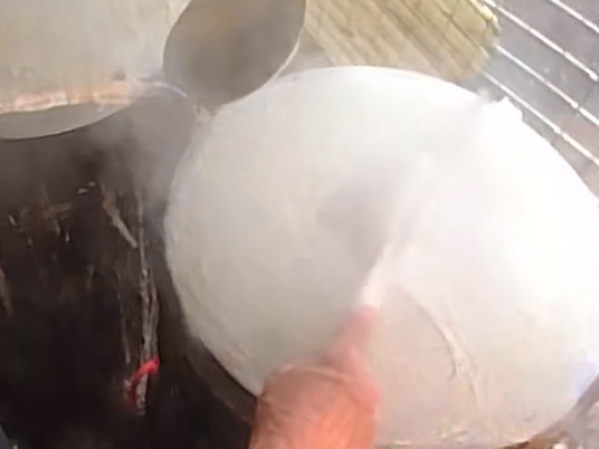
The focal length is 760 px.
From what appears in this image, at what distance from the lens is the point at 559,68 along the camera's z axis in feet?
4.300

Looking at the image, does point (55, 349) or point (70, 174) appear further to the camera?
point (55, 349)

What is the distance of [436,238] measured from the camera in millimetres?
619

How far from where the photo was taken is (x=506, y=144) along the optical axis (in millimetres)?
696

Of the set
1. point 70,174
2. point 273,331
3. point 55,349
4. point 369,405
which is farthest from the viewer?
point 55,349

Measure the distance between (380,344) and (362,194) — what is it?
0.437 feet

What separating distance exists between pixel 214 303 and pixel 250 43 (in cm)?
23.7

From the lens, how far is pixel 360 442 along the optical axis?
480mm

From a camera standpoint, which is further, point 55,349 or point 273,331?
point 55,349

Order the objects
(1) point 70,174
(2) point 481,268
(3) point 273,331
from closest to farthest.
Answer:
(3) point 273,331 → (2) point 481,268 → (1) point 70,174

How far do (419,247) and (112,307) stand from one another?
1.361 ft

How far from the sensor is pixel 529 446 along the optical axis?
0.571 m

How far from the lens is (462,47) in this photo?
4.578 feet

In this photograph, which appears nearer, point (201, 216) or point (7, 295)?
point (201, 216)

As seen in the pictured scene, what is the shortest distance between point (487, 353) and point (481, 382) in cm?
2.5

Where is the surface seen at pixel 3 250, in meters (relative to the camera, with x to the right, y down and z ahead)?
(-0.305, 0.027, 0.755)

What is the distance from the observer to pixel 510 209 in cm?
64.8

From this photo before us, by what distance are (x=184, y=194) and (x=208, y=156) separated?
0.047m

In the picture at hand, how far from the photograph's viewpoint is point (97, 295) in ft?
2.759

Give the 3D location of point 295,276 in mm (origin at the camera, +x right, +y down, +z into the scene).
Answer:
(-4, 40, 594)

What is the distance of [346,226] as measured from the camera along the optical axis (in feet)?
2.037

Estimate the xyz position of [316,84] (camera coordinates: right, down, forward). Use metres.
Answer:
(0.015, -0.135, 0.729)

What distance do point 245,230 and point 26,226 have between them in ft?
0.796
